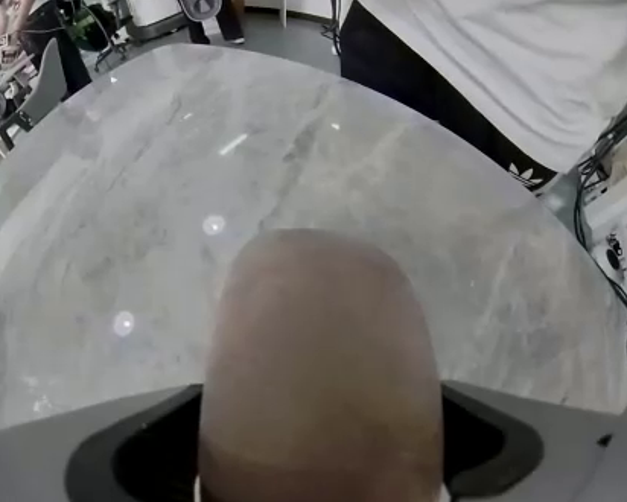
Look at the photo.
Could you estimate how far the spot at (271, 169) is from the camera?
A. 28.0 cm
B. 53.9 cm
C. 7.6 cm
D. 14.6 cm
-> D.
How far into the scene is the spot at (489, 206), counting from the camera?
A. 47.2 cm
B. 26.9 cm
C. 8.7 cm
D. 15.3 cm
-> D.
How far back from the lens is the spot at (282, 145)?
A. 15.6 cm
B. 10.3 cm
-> A.
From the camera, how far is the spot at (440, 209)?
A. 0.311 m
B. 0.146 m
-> B.
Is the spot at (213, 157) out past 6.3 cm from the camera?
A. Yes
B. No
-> A.
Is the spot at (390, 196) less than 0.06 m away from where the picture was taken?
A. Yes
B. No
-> B.
